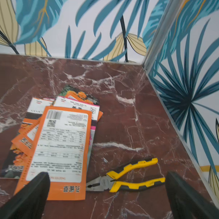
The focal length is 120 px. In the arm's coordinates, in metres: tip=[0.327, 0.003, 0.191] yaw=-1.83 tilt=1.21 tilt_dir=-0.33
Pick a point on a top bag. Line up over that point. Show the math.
Top bag: pixel (58, 144)
Where the gripper would land: (89, 206)
Error right in the picture: about -0.077 m
Error up in the picture: about 0.092 m
Picture right, in the arm's axes = (cos(yaw), sin(yaw)) = (cos(-1.83), sin(-1.83)) = (-0.256, -0.967)
Picture up, in the arm's axes = (-sin(yaw), cos(yaw)) = (0.967, -0.256)
Move = error right * picture right + error up * picture up = -0.077 * (-0.256, -0.967) + 0.092 * (0.967, -0.256) = (0.109, 0.051) m
Goal = tip + move = (0.327, 0.003) + (0.109, 0.051) = (0.436, 0.054) m
Distance to move = sqrt(0.109^2 + 0.051^2) = 0.120 m
Lined up to begin with (within 0.02 m)? 0.120 >= 0.02, so no
